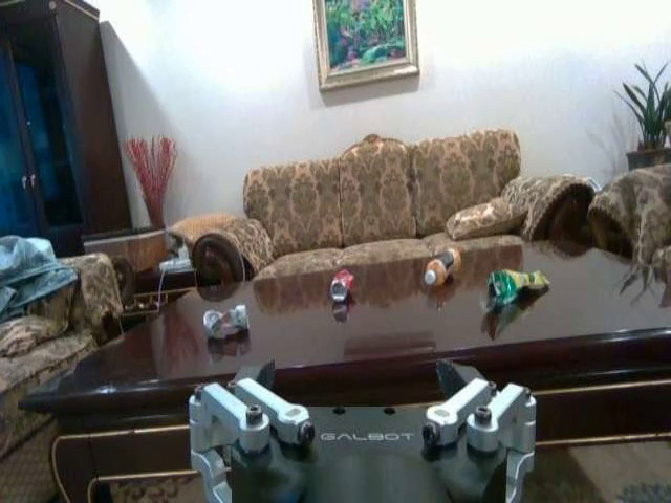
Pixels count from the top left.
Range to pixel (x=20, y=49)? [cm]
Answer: 248.8 centimetres.
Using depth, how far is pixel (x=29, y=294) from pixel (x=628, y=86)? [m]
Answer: 3.615 metres.
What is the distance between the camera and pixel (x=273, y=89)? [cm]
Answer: 277.8 centimetres.
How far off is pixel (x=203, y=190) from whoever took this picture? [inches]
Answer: 114.9 inches.
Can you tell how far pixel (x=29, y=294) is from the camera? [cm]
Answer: 140.9 centimetres.
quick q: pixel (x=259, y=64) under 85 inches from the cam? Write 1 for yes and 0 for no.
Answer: 0
